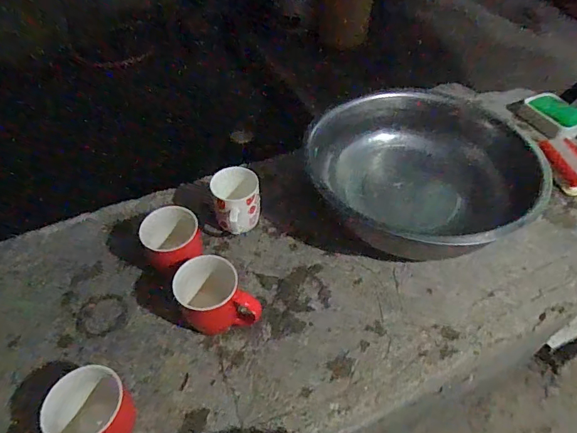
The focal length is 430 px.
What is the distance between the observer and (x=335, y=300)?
61.3cm

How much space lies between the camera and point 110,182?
748 mm

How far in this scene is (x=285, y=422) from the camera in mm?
504

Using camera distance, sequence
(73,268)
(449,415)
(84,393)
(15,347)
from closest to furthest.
1. (84,393)
2. (15,347)
3. (73,268)
4. (449,415)

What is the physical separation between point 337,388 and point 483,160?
0.457 metres

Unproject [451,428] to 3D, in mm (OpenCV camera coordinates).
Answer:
(434, 564, 1140)

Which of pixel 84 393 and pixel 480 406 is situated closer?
pixel 84 393

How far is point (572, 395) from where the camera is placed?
1183 mm

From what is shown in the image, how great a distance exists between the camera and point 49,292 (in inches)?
24.88

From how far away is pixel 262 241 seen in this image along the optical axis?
0.692m

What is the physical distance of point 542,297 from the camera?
1.981 ft

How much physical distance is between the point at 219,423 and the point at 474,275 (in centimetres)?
41.2

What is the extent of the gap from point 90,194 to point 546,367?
1.265 m

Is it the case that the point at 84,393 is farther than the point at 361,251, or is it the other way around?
the point at 361,251

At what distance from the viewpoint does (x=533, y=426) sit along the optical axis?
1159 millimetres

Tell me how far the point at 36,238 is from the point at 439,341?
638mm

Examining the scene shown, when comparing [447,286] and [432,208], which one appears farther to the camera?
[432,208]

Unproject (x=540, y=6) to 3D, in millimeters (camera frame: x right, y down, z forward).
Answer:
(687, -571, 1165)

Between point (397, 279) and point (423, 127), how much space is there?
301mm

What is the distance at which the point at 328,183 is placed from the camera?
28.01 inches

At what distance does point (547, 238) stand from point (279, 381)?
0.476 meters

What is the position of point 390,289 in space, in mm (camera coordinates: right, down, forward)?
(148, 106, 621)

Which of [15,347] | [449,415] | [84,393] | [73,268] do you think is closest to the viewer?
[84,393]
